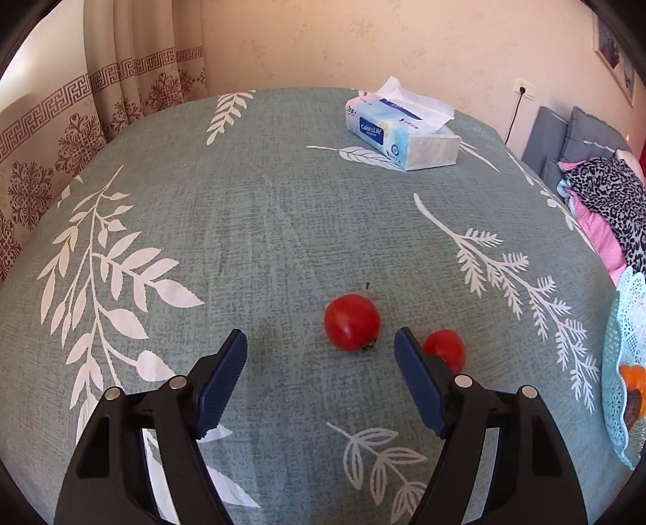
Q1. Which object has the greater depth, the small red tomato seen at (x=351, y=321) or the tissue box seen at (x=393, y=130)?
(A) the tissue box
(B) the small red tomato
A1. A

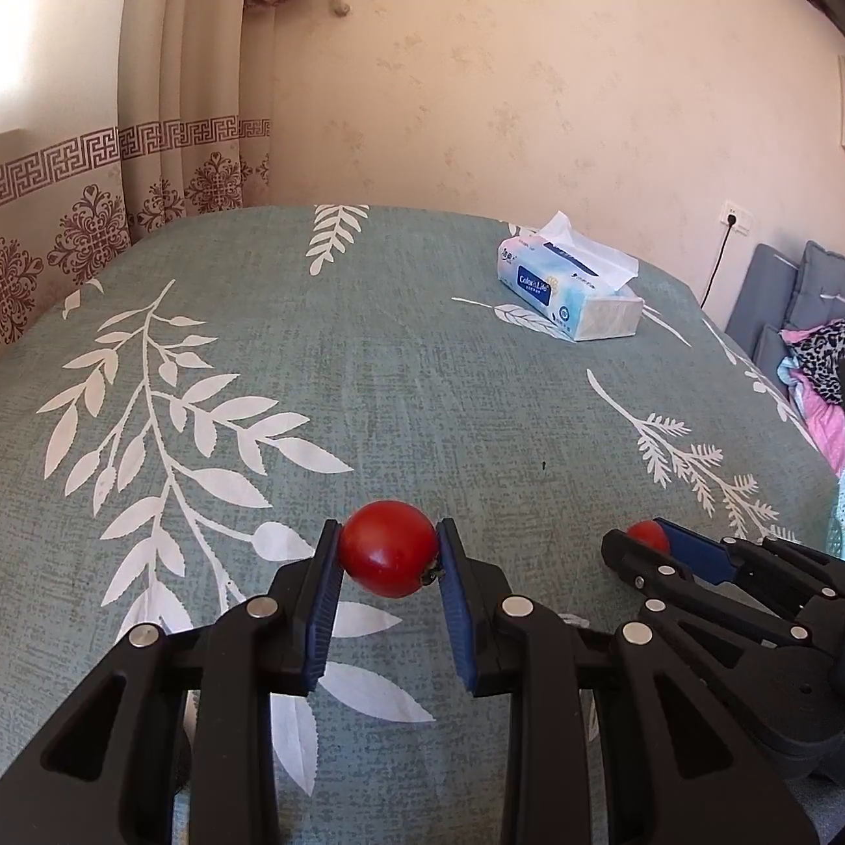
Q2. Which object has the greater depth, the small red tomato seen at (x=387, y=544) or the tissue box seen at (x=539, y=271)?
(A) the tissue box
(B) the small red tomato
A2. A

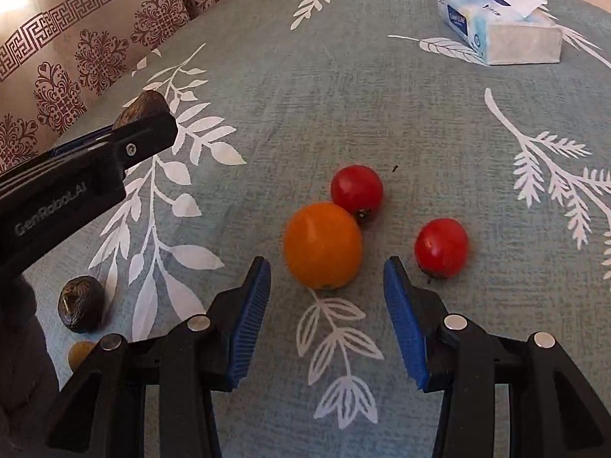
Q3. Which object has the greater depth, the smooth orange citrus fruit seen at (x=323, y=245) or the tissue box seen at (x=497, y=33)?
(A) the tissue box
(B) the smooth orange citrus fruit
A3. A

